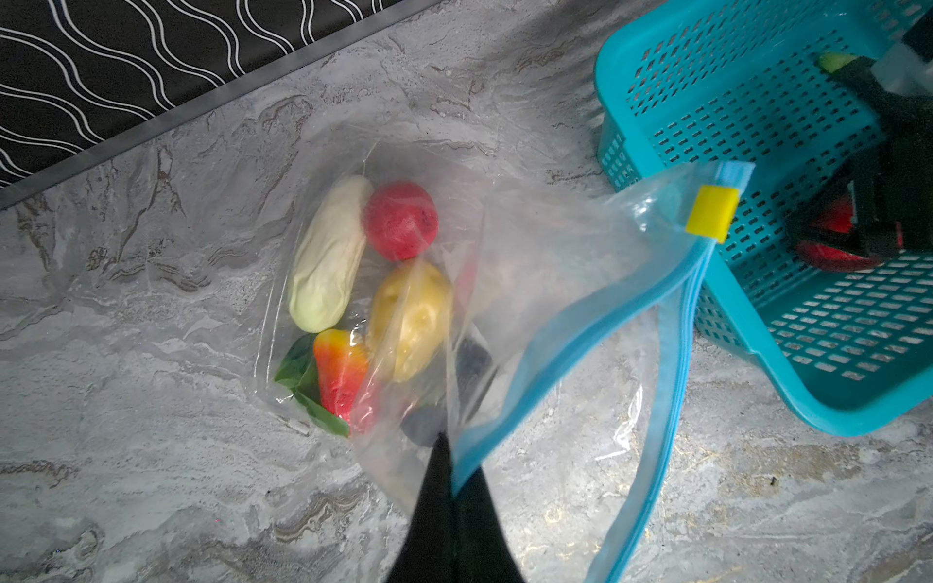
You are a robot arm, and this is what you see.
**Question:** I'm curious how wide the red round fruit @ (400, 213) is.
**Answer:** roughly 60 mm

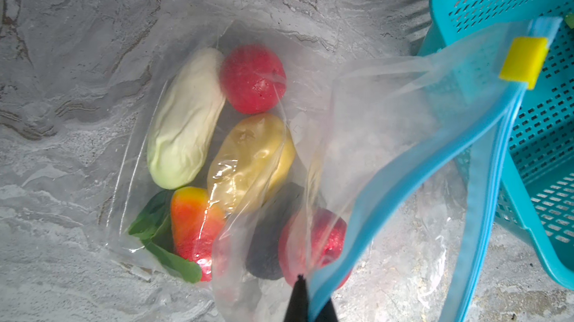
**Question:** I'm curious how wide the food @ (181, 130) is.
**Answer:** roughly 49 mm

